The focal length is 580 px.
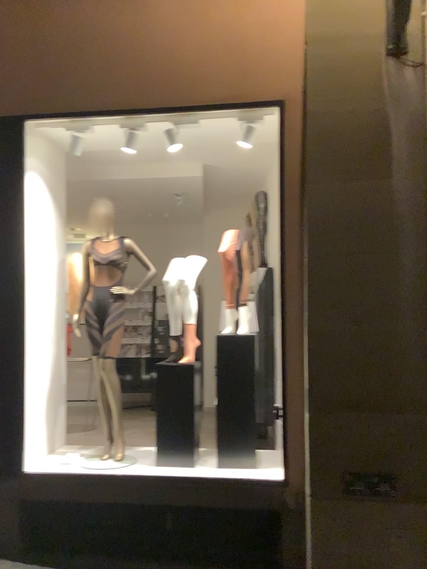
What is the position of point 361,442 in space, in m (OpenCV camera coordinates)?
(0.87, 0.93, 3.37)

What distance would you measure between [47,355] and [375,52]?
9.97ft

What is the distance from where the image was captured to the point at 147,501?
12.2 feet

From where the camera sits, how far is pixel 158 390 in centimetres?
393

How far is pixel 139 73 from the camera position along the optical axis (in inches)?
150

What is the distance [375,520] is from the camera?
10.9ft

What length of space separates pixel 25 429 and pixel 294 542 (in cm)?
191

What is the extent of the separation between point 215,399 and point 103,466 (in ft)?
2.83

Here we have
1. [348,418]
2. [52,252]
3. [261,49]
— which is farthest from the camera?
[52,252]

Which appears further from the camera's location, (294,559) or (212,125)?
(212,125)

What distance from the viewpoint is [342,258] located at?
138 inches

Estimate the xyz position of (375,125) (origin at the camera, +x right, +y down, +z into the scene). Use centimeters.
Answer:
(99, -97, 356)

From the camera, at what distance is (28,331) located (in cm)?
399

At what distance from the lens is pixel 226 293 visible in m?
4.11

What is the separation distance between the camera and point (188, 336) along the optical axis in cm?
404

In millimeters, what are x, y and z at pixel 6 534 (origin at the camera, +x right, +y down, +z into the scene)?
(-1373, 1660, 3754)

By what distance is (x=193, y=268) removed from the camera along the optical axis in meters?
4.14

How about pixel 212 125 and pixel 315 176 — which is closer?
pixel 315 176

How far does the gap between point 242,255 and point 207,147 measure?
1.03m

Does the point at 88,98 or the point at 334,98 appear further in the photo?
the point at 88,98

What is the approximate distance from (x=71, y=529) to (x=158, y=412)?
94 centimetres

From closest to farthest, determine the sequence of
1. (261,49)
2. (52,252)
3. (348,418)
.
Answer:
1. (348,418)
2. (261,49)
3. (52,252)

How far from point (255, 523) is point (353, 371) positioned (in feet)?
4.05
